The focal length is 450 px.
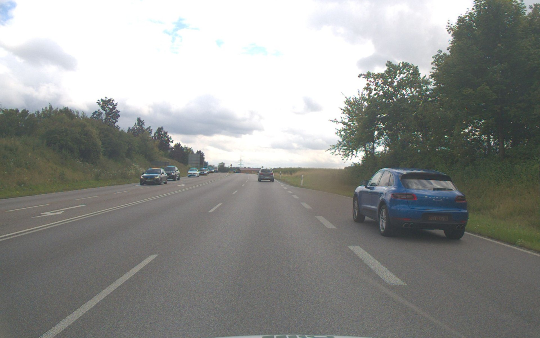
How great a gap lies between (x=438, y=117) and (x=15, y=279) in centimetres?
2798

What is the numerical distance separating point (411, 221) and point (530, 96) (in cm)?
1574

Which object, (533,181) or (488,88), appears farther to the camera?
(488,88)

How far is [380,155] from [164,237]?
29.9 m

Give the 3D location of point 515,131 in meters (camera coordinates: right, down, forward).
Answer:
(13.56, -1.88, 25.60)

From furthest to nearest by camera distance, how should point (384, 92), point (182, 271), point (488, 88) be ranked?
point (384, 92), point (488, 88), point (182, 271)

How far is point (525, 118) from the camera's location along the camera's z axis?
22449 millimetres

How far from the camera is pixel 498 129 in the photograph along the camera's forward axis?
80.8 ft

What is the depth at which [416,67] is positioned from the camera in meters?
33.8

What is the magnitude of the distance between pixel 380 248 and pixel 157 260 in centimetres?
441

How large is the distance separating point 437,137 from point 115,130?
4303 centimetres

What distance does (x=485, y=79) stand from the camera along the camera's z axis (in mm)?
23400

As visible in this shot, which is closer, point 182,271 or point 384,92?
point 182,271

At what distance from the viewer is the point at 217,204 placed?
1922 centimetres

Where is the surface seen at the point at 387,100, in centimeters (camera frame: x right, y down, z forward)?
(908, -501, 3642)

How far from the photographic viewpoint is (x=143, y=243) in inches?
361

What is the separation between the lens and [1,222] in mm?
12738

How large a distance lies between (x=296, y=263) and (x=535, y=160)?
18.2 m

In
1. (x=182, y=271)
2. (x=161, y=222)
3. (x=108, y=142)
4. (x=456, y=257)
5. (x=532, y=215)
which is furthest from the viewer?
(x=108, y=142)

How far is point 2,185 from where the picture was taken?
28.8 m

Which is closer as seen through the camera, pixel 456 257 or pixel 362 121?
pixel 456 257

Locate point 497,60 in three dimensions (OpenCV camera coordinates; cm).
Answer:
(1240, -557, 2518)

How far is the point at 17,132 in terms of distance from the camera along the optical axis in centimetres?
4731
